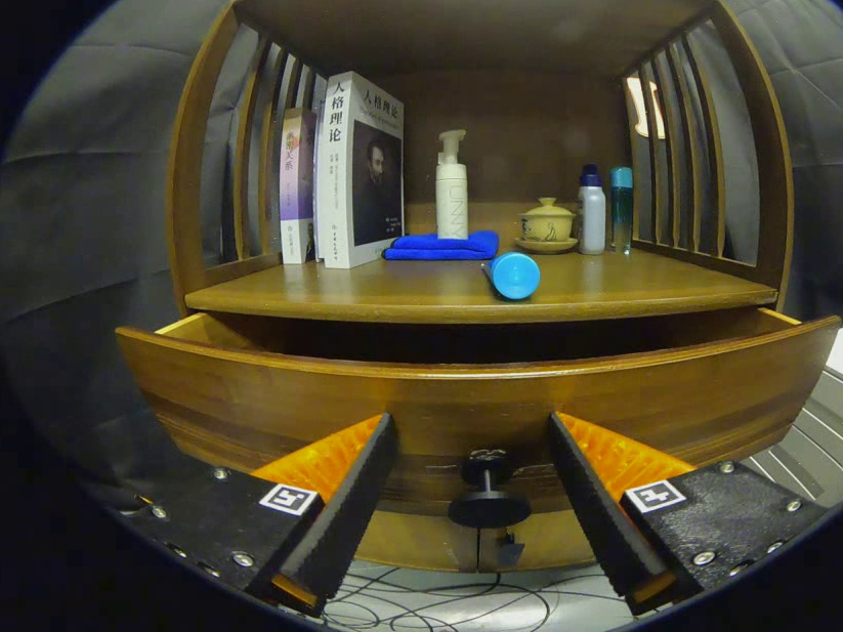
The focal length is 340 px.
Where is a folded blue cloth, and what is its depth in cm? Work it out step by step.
Pixel: (441, 248)
Endpoints: (392, 245), (498, 245)
Size in pixels = 498 − 392 = 106 px
True size ≈ 13.3 cm
Depth = focal length × true size ÷ size in pixels = 340 × 13.3 ÷ 106 = 42.7 cm
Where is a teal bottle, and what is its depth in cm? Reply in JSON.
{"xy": [621, 202], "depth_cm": 45.2}
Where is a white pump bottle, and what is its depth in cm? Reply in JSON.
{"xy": [451, 186], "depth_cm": 44.2}
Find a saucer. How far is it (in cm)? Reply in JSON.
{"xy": [548, 247], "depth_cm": 43.8}
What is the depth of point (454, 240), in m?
0.414
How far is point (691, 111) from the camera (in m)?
0.298
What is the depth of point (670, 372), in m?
0.133
